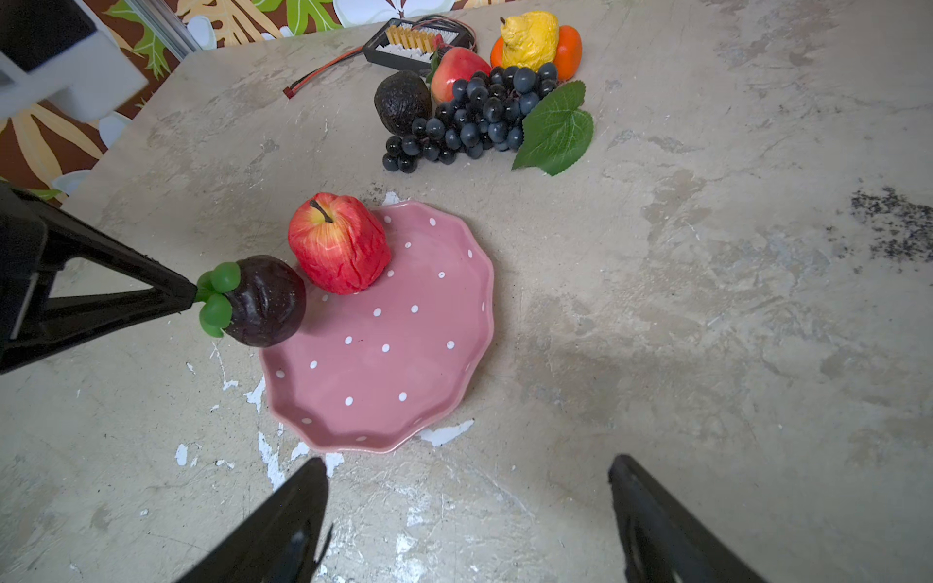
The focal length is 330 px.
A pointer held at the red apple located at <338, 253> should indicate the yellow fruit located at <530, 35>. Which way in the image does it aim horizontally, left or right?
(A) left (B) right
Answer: B
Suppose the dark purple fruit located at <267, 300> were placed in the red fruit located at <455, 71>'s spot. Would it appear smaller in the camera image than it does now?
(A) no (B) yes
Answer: B
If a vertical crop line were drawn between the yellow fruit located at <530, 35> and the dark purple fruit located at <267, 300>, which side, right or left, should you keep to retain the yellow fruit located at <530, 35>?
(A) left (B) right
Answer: B
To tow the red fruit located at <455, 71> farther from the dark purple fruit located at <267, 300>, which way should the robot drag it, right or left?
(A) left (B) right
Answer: B
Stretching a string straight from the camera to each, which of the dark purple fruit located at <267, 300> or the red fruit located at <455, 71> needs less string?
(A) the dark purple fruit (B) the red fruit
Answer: A
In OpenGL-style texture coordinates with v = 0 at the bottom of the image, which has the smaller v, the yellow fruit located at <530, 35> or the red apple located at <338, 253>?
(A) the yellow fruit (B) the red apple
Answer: B
